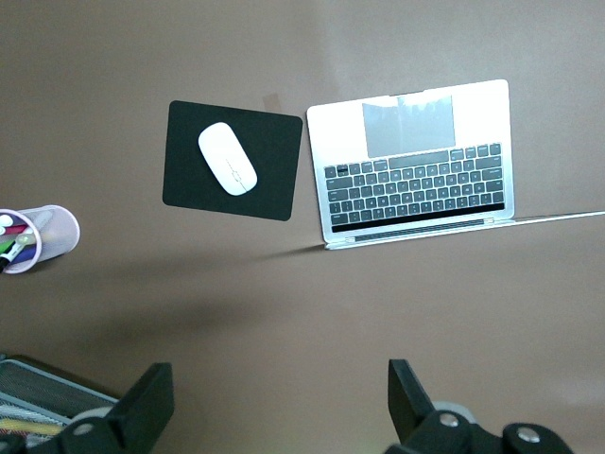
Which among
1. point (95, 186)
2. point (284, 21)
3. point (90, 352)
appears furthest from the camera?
point (90, 352)

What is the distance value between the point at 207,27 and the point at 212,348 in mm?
507

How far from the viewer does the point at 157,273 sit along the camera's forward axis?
60.0 cm

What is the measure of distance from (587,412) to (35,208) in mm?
965

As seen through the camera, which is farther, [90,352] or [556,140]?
[90,352]

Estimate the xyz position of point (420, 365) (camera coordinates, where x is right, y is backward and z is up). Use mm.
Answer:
(194, -617, -228)

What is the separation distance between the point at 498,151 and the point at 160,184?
52.6cm

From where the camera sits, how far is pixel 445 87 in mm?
544

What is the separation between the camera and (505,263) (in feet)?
1.930

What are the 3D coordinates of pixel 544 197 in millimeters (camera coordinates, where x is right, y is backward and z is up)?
(375, -570, 53)

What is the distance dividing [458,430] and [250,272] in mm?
516

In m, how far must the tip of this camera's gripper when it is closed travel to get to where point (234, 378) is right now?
0.513

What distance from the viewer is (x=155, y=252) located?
595 millimetres

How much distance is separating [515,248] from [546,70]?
27.1 cm

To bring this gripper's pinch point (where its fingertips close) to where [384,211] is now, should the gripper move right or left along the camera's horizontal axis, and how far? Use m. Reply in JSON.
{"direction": "right", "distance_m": 0.133}

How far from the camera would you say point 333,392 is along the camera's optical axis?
2.059 ft

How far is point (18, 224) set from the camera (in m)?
0.508

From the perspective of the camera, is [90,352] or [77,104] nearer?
[77,104]

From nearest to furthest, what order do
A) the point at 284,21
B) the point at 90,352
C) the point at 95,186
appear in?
1. the point at 284,21
2. the point at 95,186
3. the point at 90,352

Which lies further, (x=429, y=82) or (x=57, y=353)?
(x=57, y=353)

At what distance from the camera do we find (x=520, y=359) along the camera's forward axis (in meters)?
0.613

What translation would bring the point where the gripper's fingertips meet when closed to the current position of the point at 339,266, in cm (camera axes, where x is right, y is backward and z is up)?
(6.6, -43.0, 0.5)

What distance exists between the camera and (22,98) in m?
0.559

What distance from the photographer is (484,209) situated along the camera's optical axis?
0.569 metres

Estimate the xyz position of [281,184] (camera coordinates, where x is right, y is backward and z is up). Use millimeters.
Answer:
(-38, -574, 72)

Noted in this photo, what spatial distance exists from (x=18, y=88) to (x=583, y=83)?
0.854 m

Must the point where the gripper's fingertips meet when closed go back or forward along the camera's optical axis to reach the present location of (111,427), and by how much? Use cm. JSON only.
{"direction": "back", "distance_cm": 5.5}
